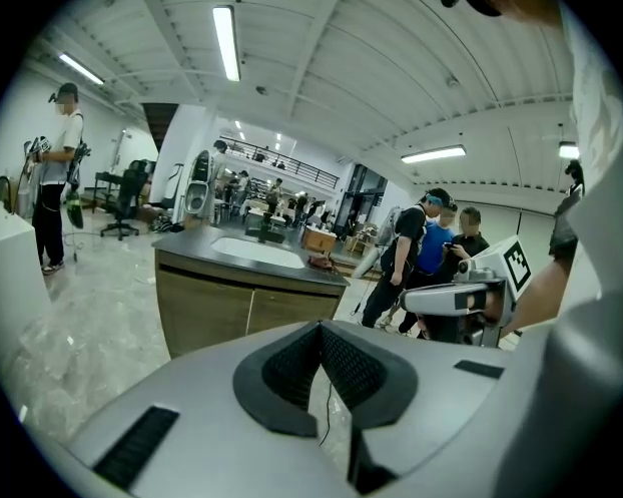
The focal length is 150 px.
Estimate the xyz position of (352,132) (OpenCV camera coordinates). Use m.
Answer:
(0.780, -2.289, 2.481)

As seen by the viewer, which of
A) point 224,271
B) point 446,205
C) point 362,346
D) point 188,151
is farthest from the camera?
point 188,151

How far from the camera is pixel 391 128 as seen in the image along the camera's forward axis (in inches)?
76.69

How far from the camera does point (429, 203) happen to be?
1.103 meters

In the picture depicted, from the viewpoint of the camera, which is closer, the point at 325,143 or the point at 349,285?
the point at 349,285

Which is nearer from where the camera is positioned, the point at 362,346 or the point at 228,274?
the point at 362,346

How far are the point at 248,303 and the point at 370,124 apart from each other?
3.013 metres

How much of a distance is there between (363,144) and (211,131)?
311.2cm

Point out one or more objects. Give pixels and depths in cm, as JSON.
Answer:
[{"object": "doors", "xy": [244, 316], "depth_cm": 57.0}]

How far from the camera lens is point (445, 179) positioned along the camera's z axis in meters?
2.720

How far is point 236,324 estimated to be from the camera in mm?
571

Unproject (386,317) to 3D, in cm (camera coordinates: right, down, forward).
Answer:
(91.8, 84.9, 166.6)

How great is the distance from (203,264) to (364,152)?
3800 millimetres

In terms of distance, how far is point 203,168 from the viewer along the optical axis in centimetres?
162.7

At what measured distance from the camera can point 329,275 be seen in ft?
2.323

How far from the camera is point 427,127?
150.5 centimetres

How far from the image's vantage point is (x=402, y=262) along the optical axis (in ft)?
3.606

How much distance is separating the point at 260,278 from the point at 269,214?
0.447 m
